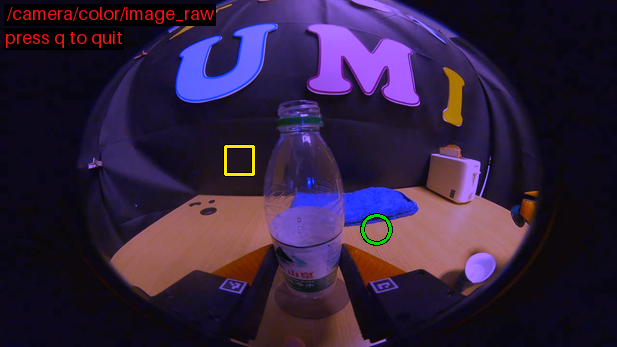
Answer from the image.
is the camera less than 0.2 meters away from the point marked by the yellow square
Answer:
no
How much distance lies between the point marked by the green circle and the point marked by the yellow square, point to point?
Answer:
about 0.390 meters
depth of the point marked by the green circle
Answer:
about 0.294 meters
